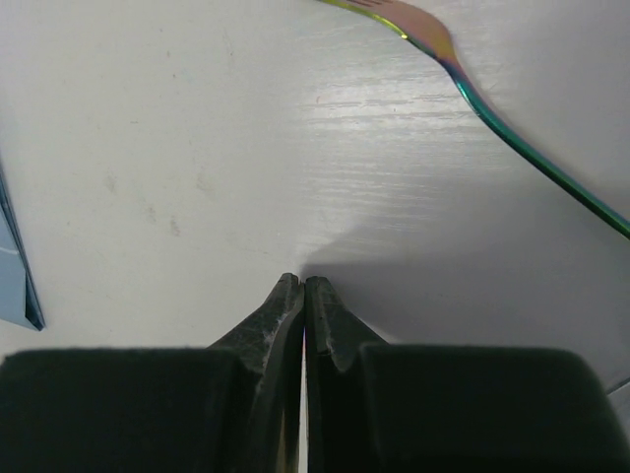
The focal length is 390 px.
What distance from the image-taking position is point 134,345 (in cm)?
23.1

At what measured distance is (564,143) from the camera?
100 mm

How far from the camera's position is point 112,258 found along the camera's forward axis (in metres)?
0.217

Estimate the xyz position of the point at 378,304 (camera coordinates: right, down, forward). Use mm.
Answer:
(24, 26, 141)

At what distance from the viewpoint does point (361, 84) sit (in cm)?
12.2

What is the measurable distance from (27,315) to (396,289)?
0.283 metres

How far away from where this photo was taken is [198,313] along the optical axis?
193mm

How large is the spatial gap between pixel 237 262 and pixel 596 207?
0.129m

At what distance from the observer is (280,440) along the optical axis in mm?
64

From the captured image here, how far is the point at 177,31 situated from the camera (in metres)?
0.150

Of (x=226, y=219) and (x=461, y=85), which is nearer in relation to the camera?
(x=461, y=85)

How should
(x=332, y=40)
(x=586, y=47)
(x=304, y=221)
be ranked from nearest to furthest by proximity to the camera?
(x=586, y=47) < (x=332, y=40) < (x=304, y=221)

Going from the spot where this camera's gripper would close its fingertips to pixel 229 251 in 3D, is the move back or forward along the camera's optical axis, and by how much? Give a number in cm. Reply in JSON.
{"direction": "forward", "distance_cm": 2.1}

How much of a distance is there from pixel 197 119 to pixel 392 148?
0.083m

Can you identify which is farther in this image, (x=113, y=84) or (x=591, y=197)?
(x=113, y=84)

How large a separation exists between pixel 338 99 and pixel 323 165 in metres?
0.023

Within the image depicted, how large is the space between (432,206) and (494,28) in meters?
0.051

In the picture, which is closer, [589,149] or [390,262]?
[589,149]

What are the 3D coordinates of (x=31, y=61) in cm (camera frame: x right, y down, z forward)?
(-14.8, -9.0, 20.1)

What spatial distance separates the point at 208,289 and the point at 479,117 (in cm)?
13.7

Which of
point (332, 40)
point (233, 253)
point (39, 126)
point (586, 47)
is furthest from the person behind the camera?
point (39, 126)

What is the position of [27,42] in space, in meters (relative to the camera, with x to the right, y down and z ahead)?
(-0.148, -0.099, 0.198)

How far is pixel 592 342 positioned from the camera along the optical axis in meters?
0.110

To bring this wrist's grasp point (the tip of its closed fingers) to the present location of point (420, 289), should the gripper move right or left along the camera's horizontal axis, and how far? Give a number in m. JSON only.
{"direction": "right", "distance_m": 0.039}

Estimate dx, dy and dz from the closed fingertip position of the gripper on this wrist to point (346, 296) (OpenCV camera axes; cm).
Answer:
(1.6, 0.5, -0.2)

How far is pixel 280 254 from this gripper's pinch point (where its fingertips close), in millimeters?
17

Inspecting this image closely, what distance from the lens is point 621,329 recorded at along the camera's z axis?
106 millimetres
